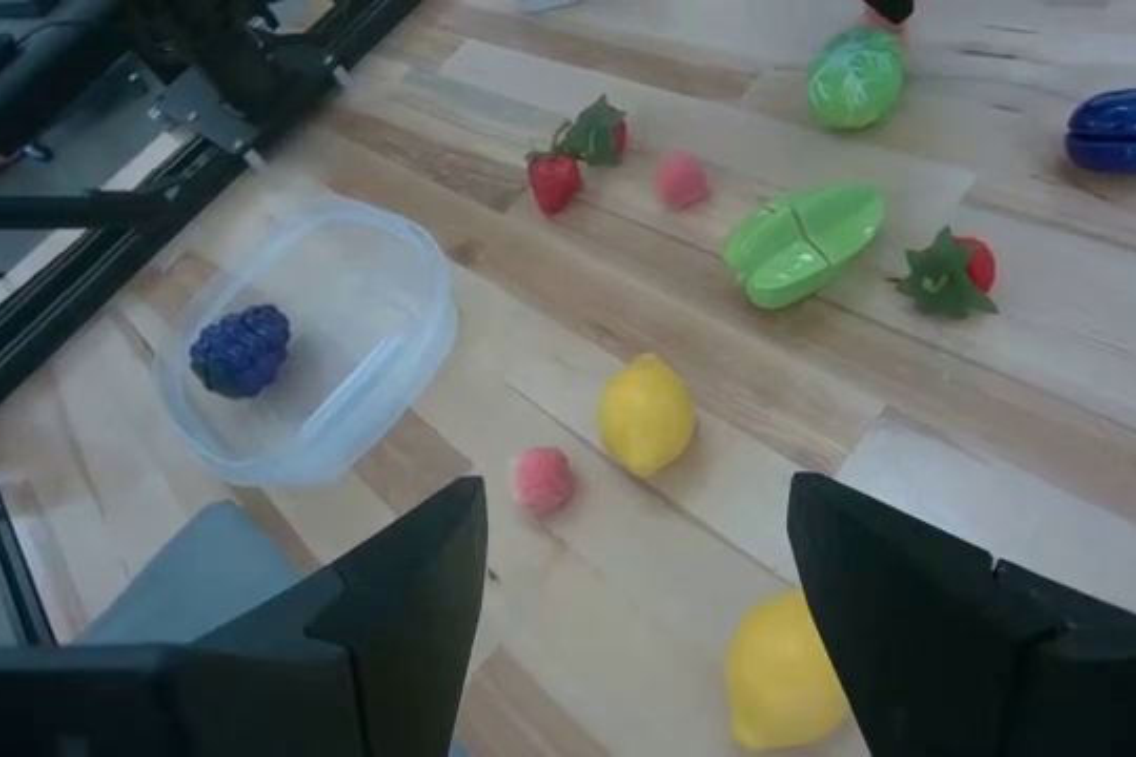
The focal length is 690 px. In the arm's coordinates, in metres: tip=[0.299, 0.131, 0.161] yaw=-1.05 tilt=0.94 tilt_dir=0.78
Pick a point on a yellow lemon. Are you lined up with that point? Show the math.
Yellow lemon: pixel (644, 417)
Going straight down, the gripper lands at: (753, 648)
Offset right in the image ~ -0.033 m
Offset up in the image ~ 0.094 m
Image right, in the arm's axes = (cos(yaw), sin(yaw)) = (cos(-1.05), sin(-1.05)) = (0.498, -0.867)
Image up, in the arm's axes = (-sin(yaw), cos(yaw)) = (0.867, 0.498)
Move = offset right * image right + offset up * image up = -0.033 * (0.498, -0.867) + 0.094 * (0.867, 0.498) = (0.065, 0.075) m
Target = tip + move = (0.299, 0.131) + (0.065, 0.075) = (0.364, 0.206) m
Length of the move = sqrt(0.065**2 + 0.075**2) = 0.099 m
Lined up (within 0.02 m)? 0.099 >= 0.02, so no
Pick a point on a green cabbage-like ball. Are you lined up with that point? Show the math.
Green cabbage-like ball: pixel (855, 80)
Going straight down, the gripper lands at: (753, 648)
Offset right in the image ~ 0.085 m
Offset up in the image ~ 0.265 m
Image right, in the arm's axes = (cos(yaw), sin(yaw)) = (cos(-1.05), sin(-1.05)) = (0.498, -0.867)
Image up, in the arm's axes = (-sin(yaw), cos(yaw)) = (0.867, 0.498)
Move = offset right * image right + offset up * image up = 0.085 * (0.498, -0.867) + 0.265 * (0.867, 0.498) = (0.272, 0.058) m
Target = tip + move = (0.299, 0.131) + (0.272, 0.058) = (0.571, 0.189) m
Length of the move = sqrt(0.272**2 + 0.058**2) = 0.278 m
Lined up (within 0.02 m)? 0.278 >= 0.02, so no
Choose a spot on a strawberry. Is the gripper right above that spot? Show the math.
Strawberry: pixel (954, 270)
Going straight down, the gripper lands at: (753, 648)
Offset right in the image ~ 0.099 m
Offset up in the image ~ 0.143 m
Image right, in the arm's axes = (cos(yaw), sin(yaw)) = (cos(-1.05), sin(-1.05)) = (0.498, -0.867)
Image up, in the arm's axes = (-sin(yaw), cos(yaw)) = (0.867, 0.498)
Move = offset right * image right + offset up * image up = 0.099 * (0.498, -0.867) + 0.143 * (0.867, 0.498) = (0.173, -0.015) m
Target = tip + move = (0.299, 0.131) + (0.173, -0.015) = (0.472, 0.116) m
Length of the move = sqrt(0.173**2 + (-0.015)**2) = 0.174 m
Lined up (within 0.02 m)? 0.174 >= 0.02, so no
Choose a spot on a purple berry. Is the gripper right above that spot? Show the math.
Purple berry: pixel (238, 354)
Going straight down, the gripper lands at: (753, 648)
Offset right in the image ~ -0.270 m
Offset up in the image ~ 0.176 m
Image right, in the arm's axes = (cos(yaw), sin(yaw)) = (cos(-1.05), sin(-1.05)) = (0.498, -0.867)
Image up, in the arm's axes = (-sin(yaw), cos(yaw)) = (0.867, 0.498)
Move = offset right * image right + offset up * image up = -0.270 * (0.498, -0.867) + 0.176 * (0.867, 0.498) = (0.018, 0.322) m
Target = tip + move = (0.299, 0.131) + (0.018, 0.322) = (0.317, 0.453) m
Length of the move = sqrt(0.018**2 + 0.322**2) = 0.323 m
Lined up (within 0.02 m)? 0.323 >= 0.02, so no
